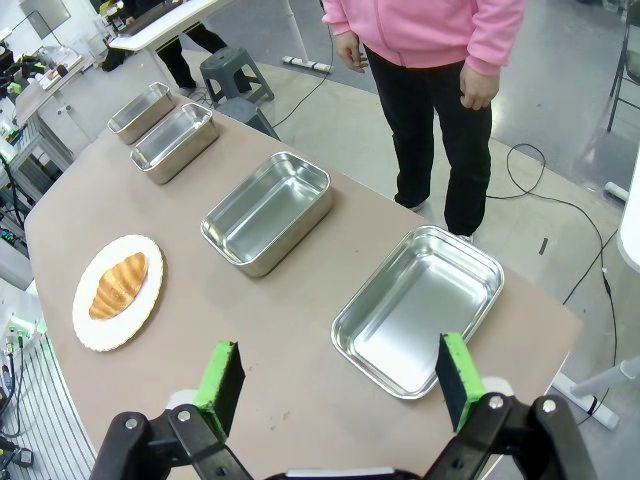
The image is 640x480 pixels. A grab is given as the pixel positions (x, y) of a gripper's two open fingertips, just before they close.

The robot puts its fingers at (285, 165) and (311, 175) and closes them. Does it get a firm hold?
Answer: No

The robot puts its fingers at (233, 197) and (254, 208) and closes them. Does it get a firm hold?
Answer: Yes

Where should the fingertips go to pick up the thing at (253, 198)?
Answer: [[226, 277], [246, 257]]

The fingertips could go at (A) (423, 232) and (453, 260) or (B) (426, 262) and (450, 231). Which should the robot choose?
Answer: B

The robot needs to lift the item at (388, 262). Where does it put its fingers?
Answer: [[386, 247], [428, 265]]

